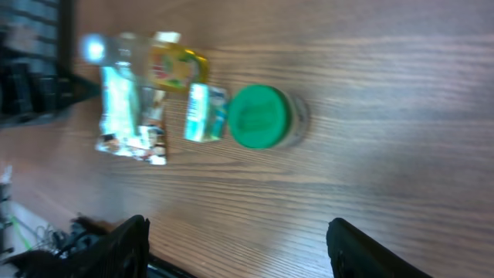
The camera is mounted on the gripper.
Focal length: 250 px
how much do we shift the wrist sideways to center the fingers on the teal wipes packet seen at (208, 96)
Left 1.9 inches

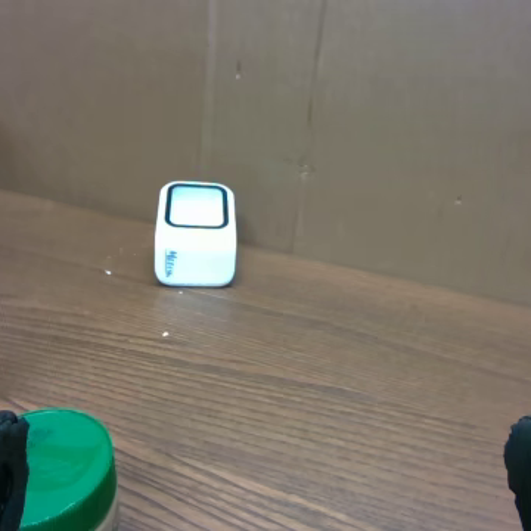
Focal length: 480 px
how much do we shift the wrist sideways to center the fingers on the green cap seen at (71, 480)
Left 3.5 inches

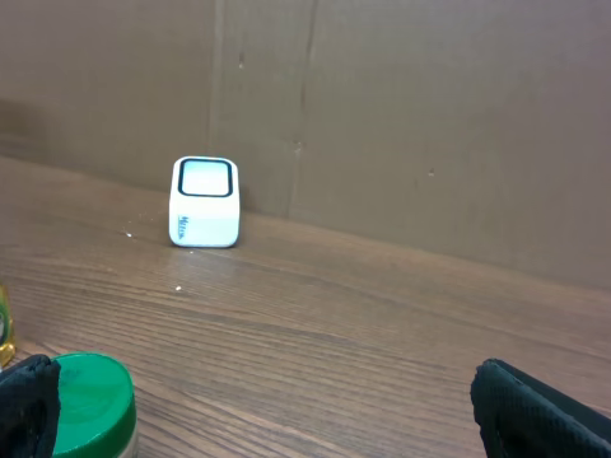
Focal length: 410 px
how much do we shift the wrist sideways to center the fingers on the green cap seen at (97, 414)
Left 3.5 inches

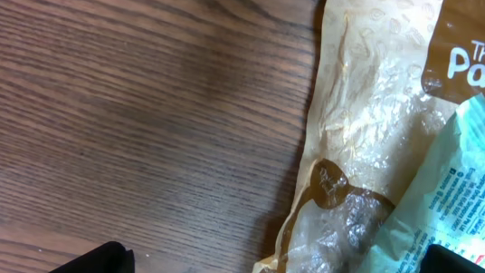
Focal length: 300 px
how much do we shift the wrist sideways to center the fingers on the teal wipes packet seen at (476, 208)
Right 2.7 inches

